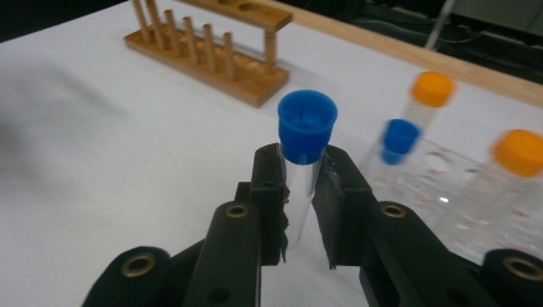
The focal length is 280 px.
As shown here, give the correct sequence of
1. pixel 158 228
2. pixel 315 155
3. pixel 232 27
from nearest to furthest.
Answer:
pixel 315 155 → pixel 158 228 → pixel 232 27

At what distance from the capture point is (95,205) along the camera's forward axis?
235 mm

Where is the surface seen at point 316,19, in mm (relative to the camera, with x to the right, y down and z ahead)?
(86, -251, 522)

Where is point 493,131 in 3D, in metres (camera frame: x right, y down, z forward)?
(0.243, -0.024, 0.301)

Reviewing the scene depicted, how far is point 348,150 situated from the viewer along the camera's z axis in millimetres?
279

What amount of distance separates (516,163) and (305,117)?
109 mm

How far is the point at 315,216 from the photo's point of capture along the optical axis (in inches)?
9.00

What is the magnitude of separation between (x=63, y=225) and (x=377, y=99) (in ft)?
1.112

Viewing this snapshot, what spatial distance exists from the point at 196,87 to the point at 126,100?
83 mm

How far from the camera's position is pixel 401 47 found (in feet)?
1.496

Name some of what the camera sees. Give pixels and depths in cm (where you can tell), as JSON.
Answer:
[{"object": "blue cap", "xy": [307, 128], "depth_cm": 7.2}, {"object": "clear plastic rack", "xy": [448, 186]}]

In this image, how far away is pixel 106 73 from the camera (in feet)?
1.191

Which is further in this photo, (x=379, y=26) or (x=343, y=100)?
(x=379, y=26)

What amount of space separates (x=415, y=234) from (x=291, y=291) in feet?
0.505

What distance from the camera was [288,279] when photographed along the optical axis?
0.198m

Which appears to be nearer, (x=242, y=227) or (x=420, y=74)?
(x=242, y=227)

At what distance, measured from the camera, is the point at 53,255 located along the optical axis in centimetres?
20.6

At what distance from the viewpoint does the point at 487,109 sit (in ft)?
1.068
